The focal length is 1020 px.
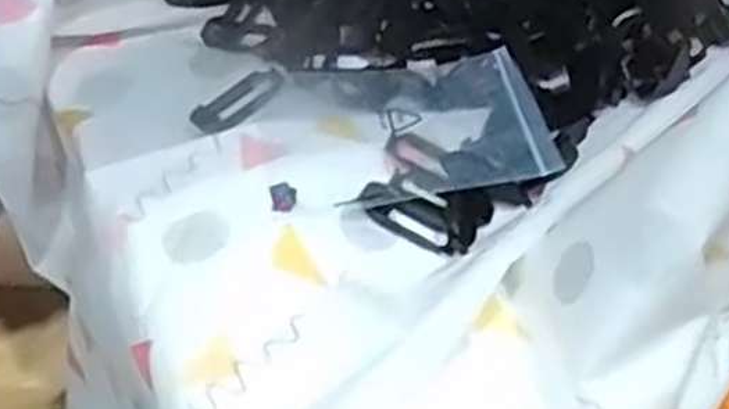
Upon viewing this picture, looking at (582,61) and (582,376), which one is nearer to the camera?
(582,376)

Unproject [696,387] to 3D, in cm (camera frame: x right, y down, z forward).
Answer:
(14.8, 8.2, 44.6)

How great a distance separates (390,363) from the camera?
1.496 ft

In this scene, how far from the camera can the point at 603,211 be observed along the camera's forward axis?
43.6 centimetres

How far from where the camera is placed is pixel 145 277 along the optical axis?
510 millimetres

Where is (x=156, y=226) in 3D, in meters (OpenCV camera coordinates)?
(-0.102, 0.010, 0.524)

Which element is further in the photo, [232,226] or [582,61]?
[582,61]

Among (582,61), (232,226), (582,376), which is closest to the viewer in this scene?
(582,376)

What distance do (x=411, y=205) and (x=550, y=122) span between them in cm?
9.3

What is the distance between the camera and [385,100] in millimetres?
573

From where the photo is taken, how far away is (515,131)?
54.9 cm

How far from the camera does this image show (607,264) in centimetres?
42.4

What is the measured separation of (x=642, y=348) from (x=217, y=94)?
27.8 cm

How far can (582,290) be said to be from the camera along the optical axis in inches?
17.25

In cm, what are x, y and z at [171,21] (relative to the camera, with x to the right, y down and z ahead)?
(-11.8, -11.3, 64.0)

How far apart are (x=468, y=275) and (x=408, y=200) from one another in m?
0.075

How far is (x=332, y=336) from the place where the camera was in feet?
1.611

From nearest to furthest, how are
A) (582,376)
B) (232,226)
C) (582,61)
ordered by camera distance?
1. (582,376)
2. (232,226)
3. (582,61)

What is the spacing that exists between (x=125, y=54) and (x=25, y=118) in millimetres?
67

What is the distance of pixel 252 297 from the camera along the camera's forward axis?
0.497 m

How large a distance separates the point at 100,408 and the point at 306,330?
1.943ft

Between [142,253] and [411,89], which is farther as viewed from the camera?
[411,89]

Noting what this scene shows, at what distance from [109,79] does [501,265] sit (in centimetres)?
26.4
